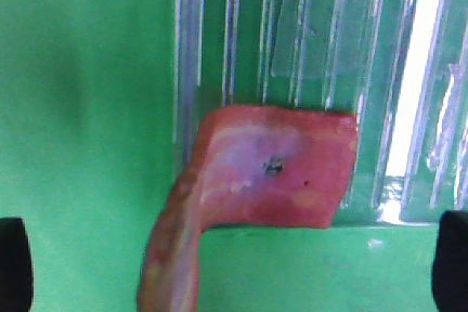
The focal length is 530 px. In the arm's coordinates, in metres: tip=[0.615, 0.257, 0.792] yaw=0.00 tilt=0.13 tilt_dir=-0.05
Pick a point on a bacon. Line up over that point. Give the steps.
Bacon: at (268, 179)
Spot straight below the gripper: (208, 157)
Offset right in the image ≈ 0.021 m
Offset up in the image ≈ -0.012 m
Image right, in the arm's axes = (cos(yaw), sin(yaw)) = (cos(0.00), sin(0.00)) = (1.000, 0.000)
Image up, in the arm's axes = (-sin(yaw), cos(yaw)) = (0.000, 1.000)
Move = offset right × image right + offset up × image up = 0.021 × (1.000, 0.000) + (-0.012) × (0.000, 1.000) = (0.021, -0.012) m
Goal = tip + move = (0.615, 0.257) + (0.021, -0.012) = (0.636, 0.245) m
Length of the move = √(0.021² + (-0.012)²) = 0.024 m
Lined up before moving (within 0.02 m)? 0.024 ≥ 0.02, so no
